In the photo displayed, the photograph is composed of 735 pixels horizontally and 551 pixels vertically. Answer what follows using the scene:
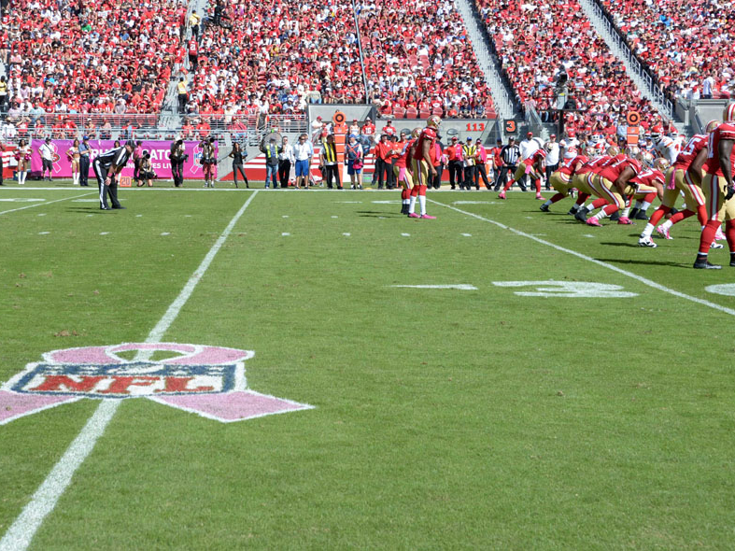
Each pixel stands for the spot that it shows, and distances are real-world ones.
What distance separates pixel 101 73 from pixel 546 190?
20.9 m

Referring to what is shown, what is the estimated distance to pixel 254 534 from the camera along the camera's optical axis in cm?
379

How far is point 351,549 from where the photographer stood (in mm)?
3679

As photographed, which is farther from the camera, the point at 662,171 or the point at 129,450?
the point at 662,171

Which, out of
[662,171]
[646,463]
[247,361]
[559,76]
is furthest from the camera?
[559,76]

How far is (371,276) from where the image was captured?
37.3ft

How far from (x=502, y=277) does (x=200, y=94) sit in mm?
35110

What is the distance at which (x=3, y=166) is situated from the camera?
127ft

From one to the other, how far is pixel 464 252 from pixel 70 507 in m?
10.6

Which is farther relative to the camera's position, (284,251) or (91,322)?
(284,251)

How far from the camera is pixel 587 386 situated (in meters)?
6.15

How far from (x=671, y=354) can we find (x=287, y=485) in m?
3.71

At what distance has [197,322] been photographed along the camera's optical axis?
8.12 metres

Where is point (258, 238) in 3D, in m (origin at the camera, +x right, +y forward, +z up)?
(-1.59, 15.83, 0.54)

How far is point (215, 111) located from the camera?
44197mm

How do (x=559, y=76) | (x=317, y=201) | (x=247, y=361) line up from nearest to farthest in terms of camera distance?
(x=247, y=361) → (x=317, y=201) → (x=559, y=76)

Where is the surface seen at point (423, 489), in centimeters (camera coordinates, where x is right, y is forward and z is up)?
(22, 430, -84)

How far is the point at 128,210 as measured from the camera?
22203mm

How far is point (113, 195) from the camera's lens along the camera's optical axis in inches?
876

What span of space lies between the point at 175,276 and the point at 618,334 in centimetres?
491

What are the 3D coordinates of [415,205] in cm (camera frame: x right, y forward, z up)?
(102, 2338, 149)

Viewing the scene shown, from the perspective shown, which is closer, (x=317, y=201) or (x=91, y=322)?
(x=91, y=322)

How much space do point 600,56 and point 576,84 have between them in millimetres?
3042
